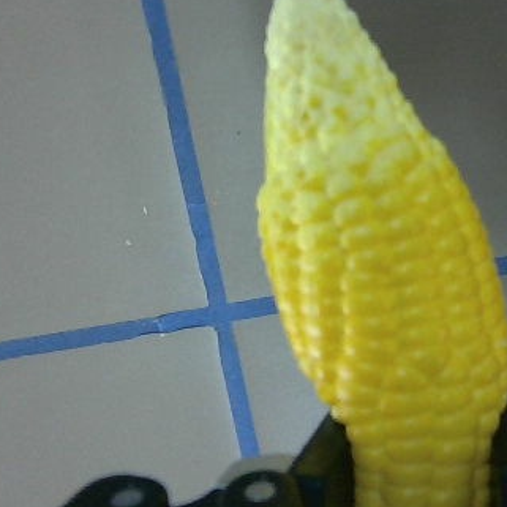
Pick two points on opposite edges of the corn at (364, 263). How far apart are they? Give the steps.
True span ≈ 4.2 cm
Edges: (273, 290), (483, 228)
Apparent span = √((483 − 273)² + (290 − 228)²) = 219 px
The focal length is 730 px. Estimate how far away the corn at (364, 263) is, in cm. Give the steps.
Distance = focal length × true span / apparent span = 730 × 4.2 / 219 = 14.0 cm
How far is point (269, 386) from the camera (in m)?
0.392
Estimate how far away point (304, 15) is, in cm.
15.3
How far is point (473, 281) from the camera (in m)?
0.135
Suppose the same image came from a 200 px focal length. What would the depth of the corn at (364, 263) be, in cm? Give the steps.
Distance = focal length × true span / apparent span = 200 × 4.2 / 219 = 3.8 cm
